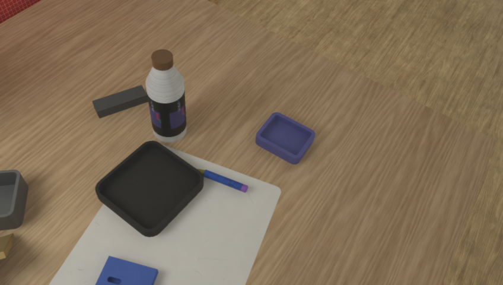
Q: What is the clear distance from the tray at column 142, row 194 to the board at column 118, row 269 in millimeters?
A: 44 mm
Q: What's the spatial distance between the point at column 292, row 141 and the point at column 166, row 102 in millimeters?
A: 224 mm
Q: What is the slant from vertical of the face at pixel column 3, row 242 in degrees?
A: 46 degrees
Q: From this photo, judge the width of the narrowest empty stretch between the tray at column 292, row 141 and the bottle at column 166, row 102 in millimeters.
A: 118 mm
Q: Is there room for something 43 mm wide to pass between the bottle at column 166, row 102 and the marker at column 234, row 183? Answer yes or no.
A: yes
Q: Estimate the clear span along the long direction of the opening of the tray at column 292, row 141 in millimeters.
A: 71 mm
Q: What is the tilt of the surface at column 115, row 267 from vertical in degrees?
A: 90 degrees
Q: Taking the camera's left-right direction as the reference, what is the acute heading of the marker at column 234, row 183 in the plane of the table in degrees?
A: 22 degrees
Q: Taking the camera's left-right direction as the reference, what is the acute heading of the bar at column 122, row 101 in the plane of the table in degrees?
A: 30 degrees
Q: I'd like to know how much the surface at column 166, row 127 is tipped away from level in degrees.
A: 90 degrees
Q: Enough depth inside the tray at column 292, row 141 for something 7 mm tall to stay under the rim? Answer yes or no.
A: yes
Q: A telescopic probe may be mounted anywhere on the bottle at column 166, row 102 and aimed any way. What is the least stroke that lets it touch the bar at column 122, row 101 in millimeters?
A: 46 mm
